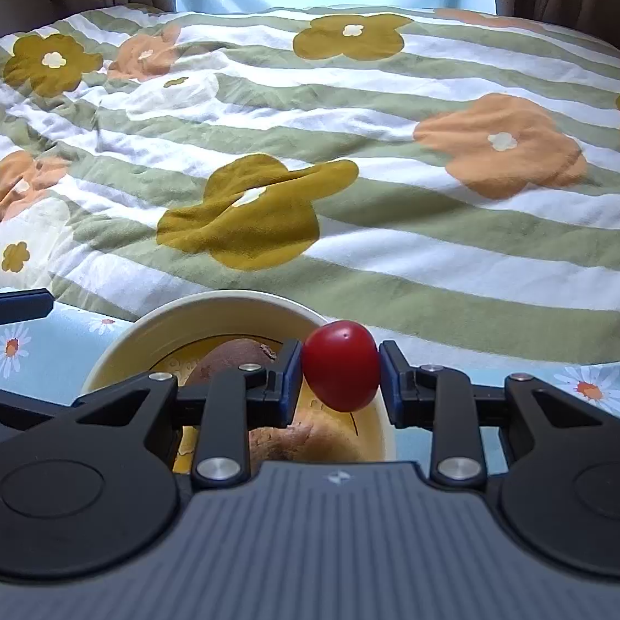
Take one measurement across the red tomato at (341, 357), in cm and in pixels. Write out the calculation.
Actual span ≈ 3.2 cm
Edge pixels: (341, 321), (341, 412)
Span in the image = 412 − 321 = 91 px
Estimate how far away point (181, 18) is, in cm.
102.2
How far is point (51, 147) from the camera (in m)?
0.80
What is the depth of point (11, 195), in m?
0.70
